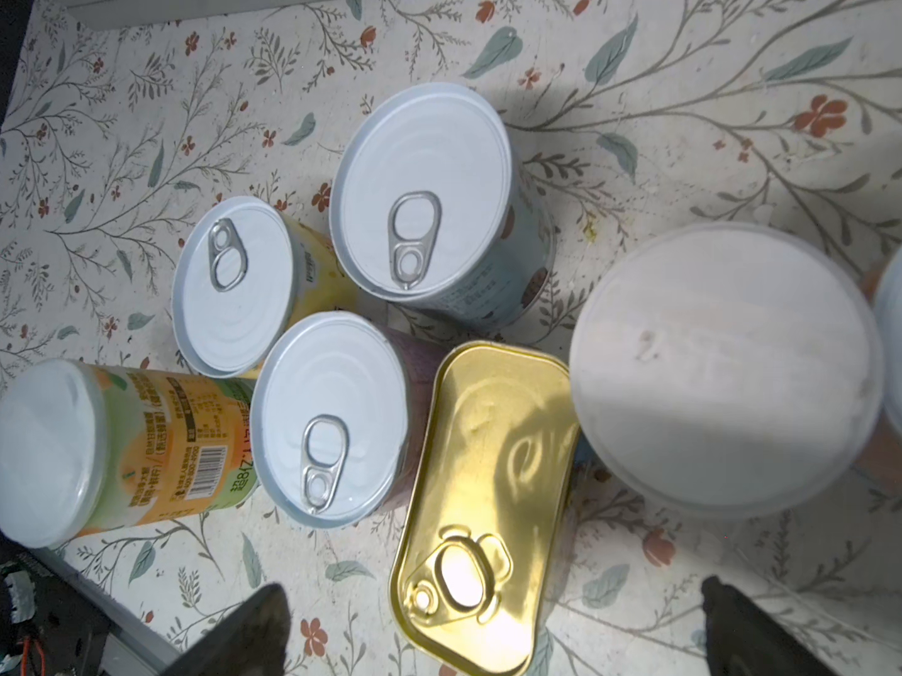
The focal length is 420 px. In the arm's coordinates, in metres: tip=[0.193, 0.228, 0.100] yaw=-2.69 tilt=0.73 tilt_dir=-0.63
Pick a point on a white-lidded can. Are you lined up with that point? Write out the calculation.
White-lidded can: pixel (439, 224)
Spot straight below the gripper: (547, 560)
Error right in the image ≈ -0.031 m
Error up in the image ≈ 0.105 m
Image right, in the arm's axes = (cos(yaw), sin(yaw)) = (cos(-2.69), sin(-2.69)) = (-0.900, -0.436)
Image up, in the arm's axes = (-sin(yaw), cos(yaw)) = (0.436, -0.900)
Move = error right · image right + error up · image up = -0.031 · (-0.900, -0.436) + 0.105 · (0.436, -0.900) = (0.074, -0.081) m
Target = tip + move = (0.193, 0.228) + (0.074, -0.081) = (0.267, 0.147) m
Length of the move = √(0.074² + (-0.081)²) = 0.110 m
Lined up (within 0.02 m)? 0.110 ≥ 0.02, so no
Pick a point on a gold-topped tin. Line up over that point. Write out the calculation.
Gold-topped tin: pixel (473, 572)
Spot straight below the gripper: (547, 560)
Error right in the image ≈ -0.025 m
Error up in the image ≈ -0.006 m
Image right, in the arm's axes = (cos(yaw), sin(yaw)) = (cos(-2.69), sin(-2.69)) = (-0.900, -0.436)
Image up, in the arm's axes = (-sin(yaw), cos(yaw)) = (0.436, -0.900)
Move = error right · image right + error up · image up = -0.025 · (-0.900, -0.436) + (-0.006) · (0.436, -0.900) = (0.020, 0.016) m
Target = tip + move = (0.193, 0.228) + (0.020, 0.016) = (0.213, 0.244) m
Length of the move = √(0.020² + 0.016²) = 0.026 m
Lined up to begin with (within 0.02 m)? 0.026 ≥ 0.02, so no
